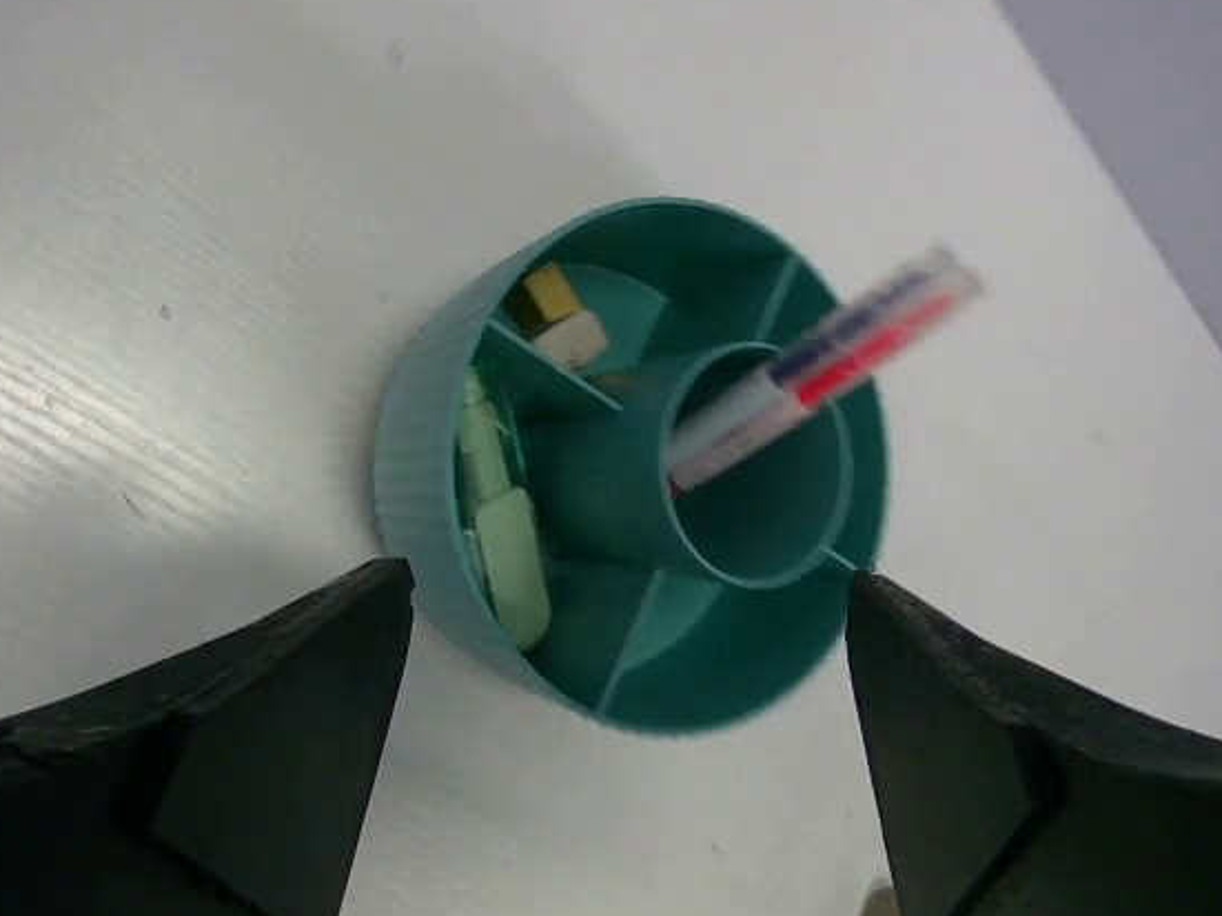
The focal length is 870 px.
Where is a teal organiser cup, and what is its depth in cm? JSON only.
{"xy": [695, 602], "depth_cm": 32.4}
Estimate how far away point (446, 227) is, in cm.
30.1
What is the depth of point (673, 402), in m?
0.209
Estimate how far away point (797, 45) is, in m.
0.393
